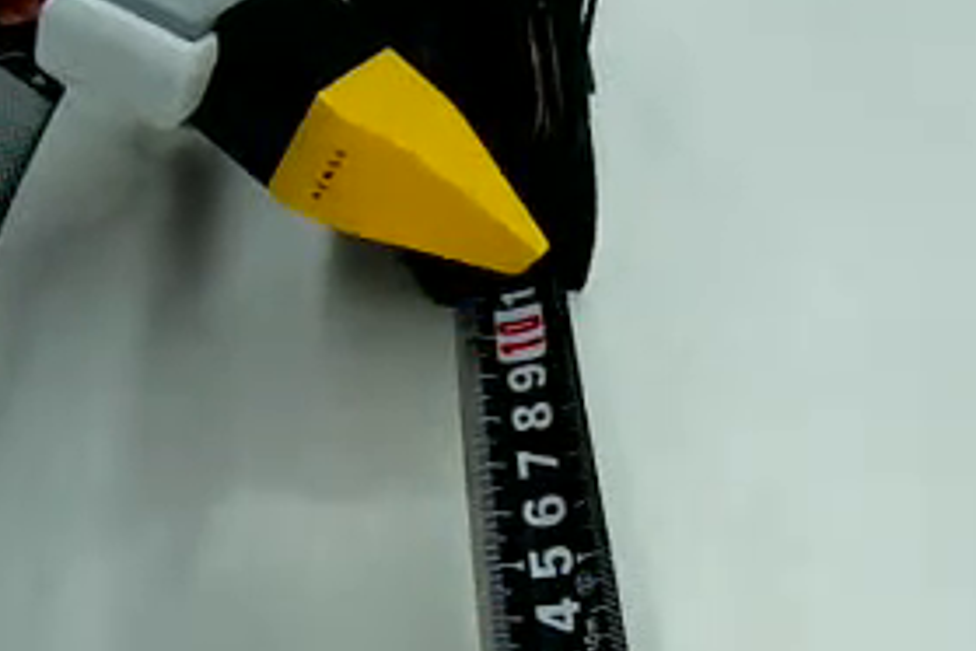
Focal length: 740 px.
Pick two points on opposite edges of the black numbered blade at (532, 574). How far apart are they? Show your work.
Physical span ≈ 2.2 cm
Endpoints: (483, 580), (615, 565)
Span in pixels = √((615 − 483)² + (580 − 565)²) = 133 px
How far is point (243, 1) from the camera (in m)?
0.102
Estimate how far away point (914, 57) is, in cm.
20.4
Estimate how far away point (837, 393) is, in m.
0.155
